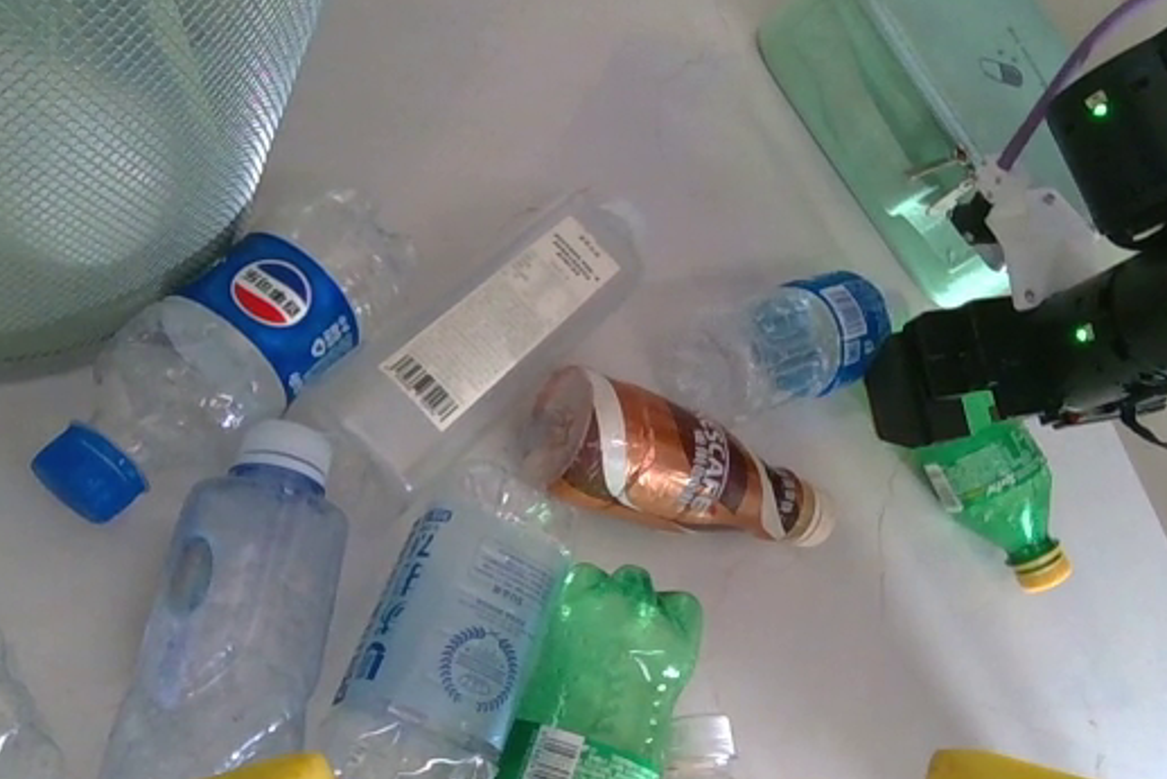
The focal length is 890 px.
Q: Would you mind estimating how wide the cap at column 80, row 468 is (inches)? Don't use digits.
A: one inch
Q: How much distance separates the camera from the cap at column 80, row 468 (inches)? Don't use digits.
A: eleven inches
